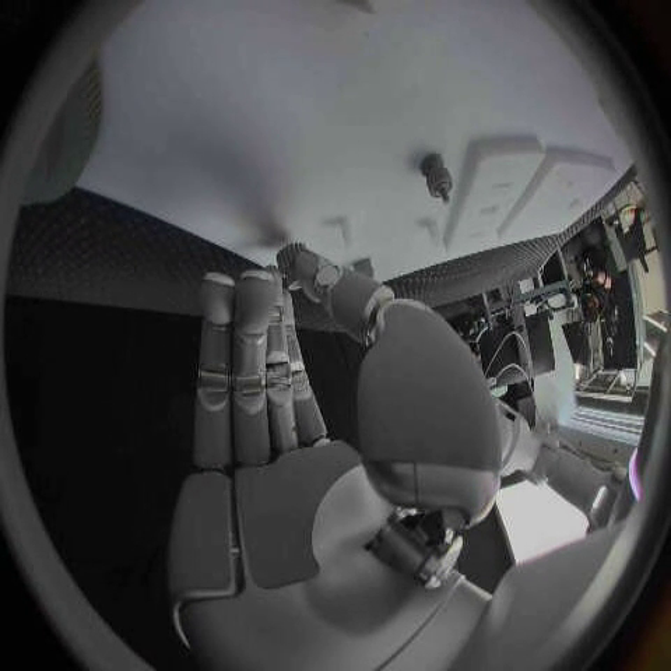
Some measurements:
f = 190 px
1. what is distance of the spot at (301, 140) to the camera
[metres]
0.06 metres
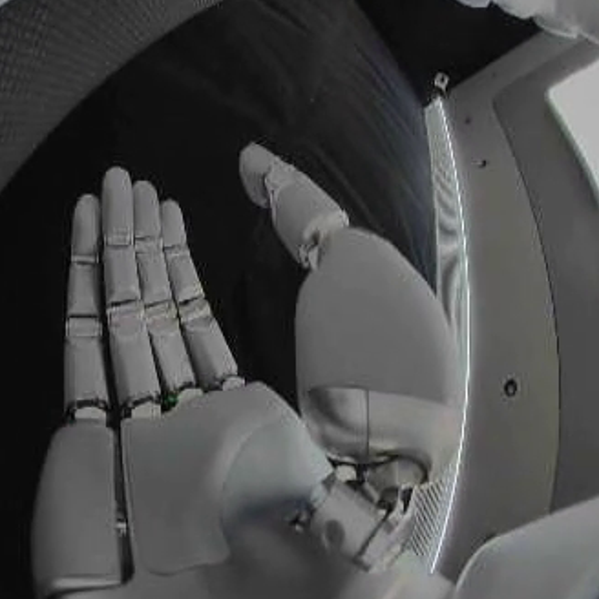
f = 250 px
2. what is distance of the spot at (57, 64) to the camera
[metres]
0.10 metres
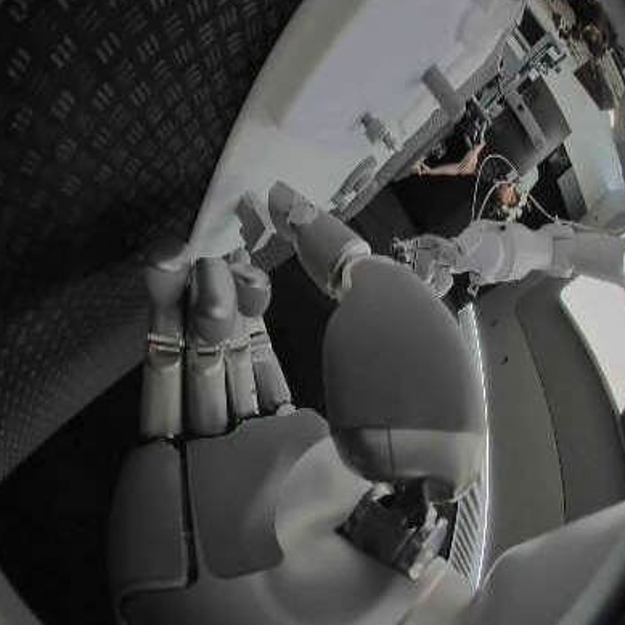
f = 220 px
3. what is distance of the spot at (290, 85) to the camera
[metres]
0.06 metres
